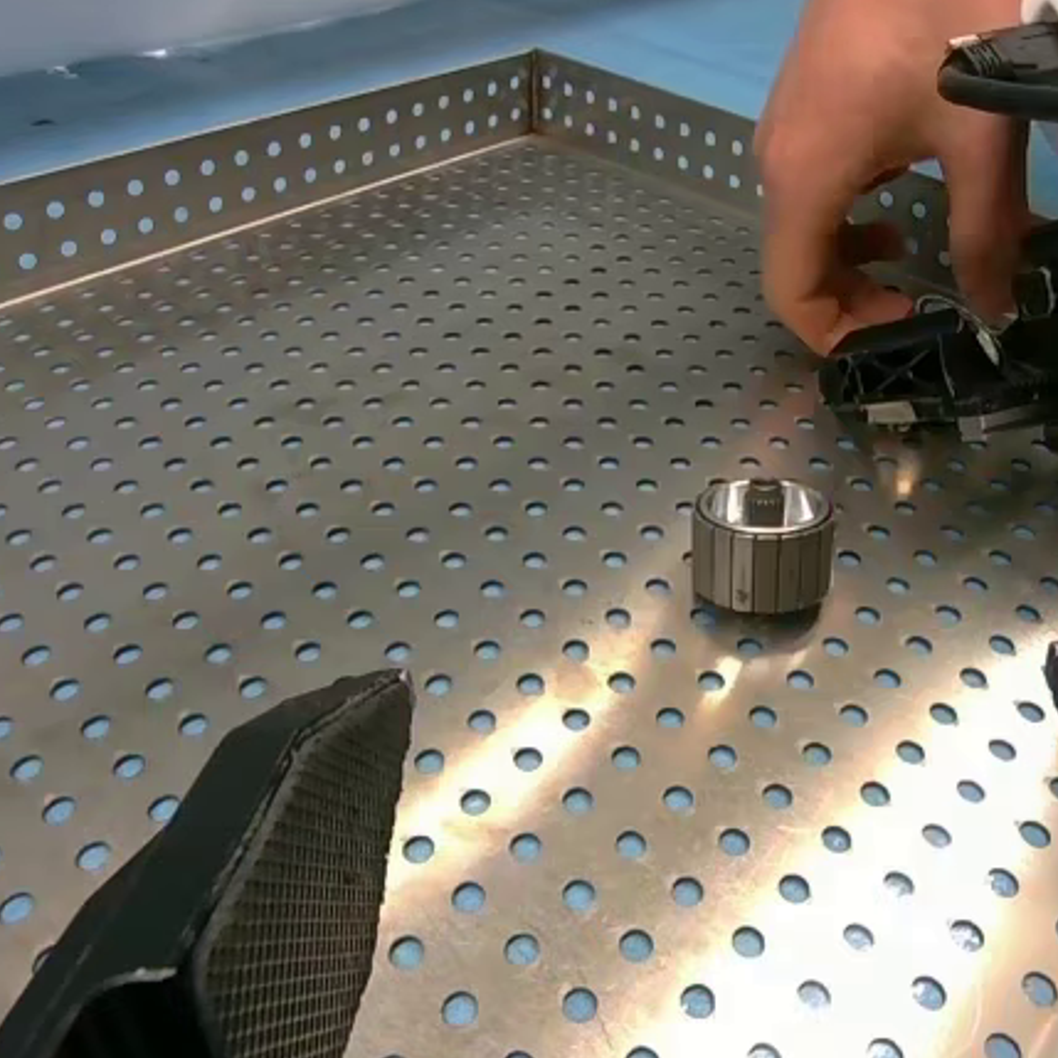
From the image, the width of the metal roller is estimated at 33 mm.
